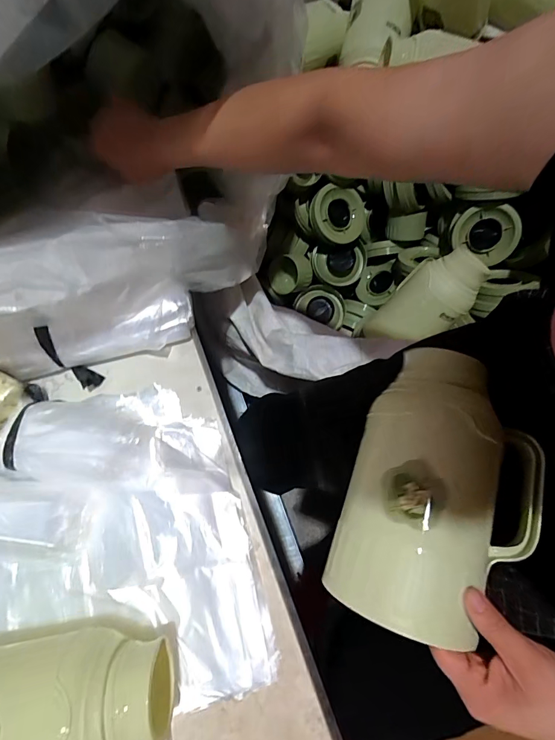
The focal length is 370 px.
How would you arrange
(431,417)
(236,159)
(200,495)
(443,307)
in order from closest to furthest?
1. (431,417)
2. (236,159)
3. (200,495)
4. (443,307)

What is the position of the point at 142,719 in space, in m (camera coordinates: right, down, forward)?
(-0.125, 0.322, 0.346)

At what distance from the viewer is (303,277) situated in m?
0.919

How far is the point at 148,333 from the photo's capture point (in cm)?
49.6

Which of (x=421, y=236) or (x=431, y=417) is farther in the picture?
(x=421, y=236)

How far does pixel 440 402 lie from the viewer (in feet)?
1.116

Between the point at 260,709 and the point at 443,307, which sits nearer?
the point at 260,709

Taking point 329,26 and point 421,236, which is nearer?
point 329,26

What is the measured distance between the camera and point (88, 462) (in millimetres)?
428

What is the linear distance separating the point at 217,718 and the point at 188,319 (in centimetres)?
47.4

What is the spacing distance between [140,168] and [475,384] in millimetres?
465

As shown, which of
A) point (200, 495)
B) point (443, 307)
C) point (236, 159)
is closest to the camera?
point (236, 159)

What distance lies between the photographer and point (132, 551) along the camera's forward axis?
1.441 ft

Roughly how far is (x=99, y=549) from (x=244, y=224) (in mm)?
559

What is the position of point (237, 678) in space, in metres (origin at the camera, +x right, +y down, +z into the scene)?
(-0.045, 0.349, 0.423)

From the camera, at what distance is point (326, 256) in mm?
941

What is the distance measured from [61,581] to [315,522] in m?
0.732

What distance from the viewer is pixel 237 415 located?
0.978 metres

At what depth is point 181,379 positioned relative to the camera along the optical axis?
51.1 cm

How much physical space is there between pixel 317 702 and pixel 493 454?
345mm

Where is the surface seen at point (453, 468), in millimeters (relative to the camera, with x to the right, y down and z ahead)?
(148, 83, 315)

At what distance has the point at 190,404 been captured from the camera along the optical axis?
1.640ft

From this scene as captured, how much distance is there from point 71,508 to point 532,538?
478 mm
